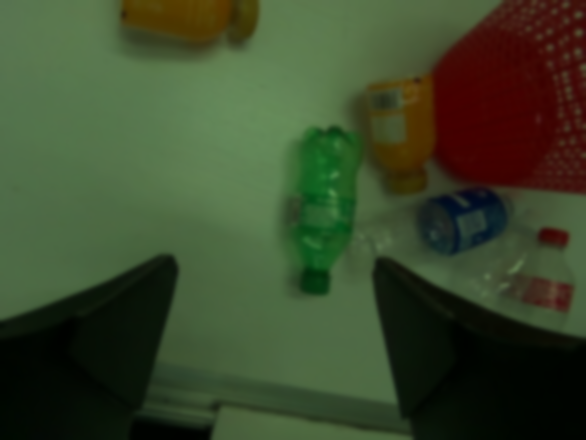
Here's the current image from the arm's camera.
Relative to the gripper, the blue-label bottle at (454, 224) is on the right.
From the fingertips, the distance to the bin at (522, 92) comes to 26.5 cm.
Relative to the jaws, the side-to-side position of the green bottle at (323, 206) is 3.8 cm right.
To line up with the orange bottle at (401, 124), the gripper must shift right.
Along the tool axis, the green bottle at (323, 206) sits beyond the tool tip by 13.4 cm.
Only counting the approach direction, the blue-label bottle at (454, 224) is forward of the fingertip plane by 14.3 cm.
